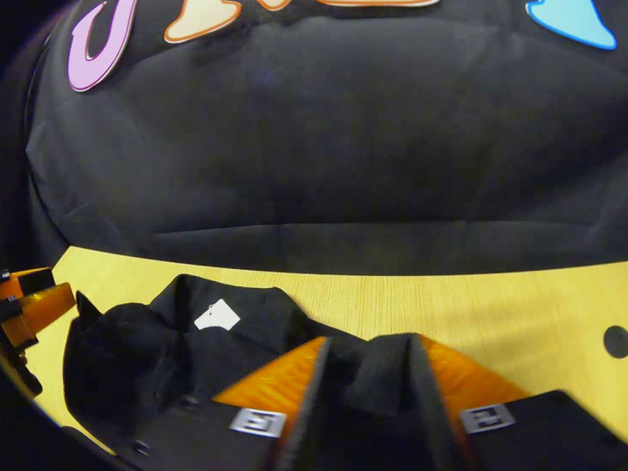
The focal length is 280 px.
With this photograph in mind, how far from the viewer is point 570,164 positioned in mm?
263

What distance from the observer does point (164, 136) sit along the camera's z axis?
0.36 m

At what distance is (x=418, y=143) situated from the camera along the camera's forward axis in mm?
309

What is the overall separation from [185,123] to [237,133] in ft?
0.29

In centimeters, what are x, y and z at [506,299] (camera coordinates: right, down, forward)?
(17.6, 6.6, 20.9)

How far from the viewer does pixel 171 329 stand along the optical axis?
0.847ft

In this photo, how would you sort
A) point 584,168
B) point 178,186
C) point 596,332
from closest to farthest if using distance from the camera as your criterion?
point 596,332 → point 584,168 → point 178,186

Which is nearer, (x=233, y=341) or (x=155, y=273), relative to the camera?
(x=233, y=341)

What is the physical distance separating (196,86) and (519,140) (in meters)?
0.43

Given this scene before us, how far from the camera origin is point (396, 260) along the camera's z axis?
443mm

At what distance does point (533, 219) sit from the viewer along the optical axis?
1.118 feet

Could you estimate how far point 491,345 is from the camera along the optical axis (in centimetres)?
17.6

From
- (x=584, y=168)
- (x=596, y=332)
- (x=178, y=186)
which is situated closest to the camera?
(x=596, y=332)

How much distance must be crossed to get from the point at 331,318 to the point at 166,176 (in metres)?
0.36

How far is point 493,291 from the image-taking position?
222mm

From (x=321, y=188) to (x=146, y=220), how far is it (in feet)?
1.19

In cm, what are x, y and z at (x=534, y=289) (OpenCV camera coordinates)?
(21.4, 5.8, 20.8)

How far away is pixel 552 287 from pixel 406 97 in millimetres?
286

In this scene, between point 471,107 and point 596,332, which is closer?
point 596,332

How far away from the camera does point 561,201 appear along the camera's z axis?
0.31 m

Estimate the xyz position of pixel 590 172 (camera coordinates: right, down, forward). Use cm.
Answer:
(40.5, -12.0, 25.8)

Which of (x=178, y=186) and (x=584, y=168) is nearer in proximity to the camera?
(x=584, y=168)

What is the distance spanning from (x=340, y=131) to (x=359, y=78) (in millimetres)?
78
